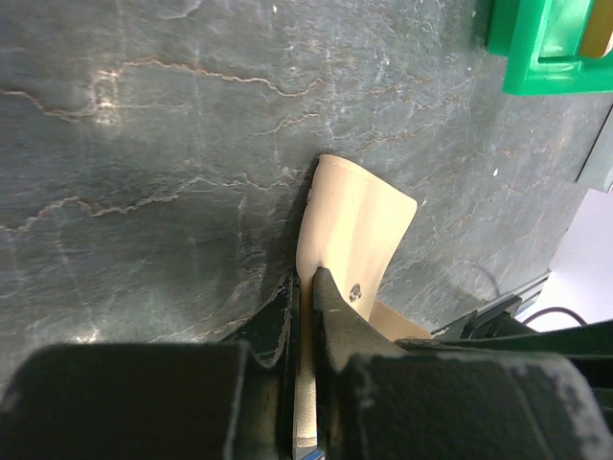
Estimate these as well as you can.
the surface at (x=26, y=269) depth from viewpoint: 9.0 cm
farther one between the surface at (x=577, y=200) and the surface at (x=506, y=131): the surface at (x=577, y=200)
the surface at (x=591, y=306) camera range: 66.3 cm
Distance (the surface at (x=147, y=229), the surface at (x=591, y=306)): 79.0 cm
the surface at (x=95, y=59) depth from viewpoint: 8.2 cm
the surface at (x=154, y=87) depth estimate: 9.3 cm
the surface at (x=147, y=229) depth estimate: 10.7 cm
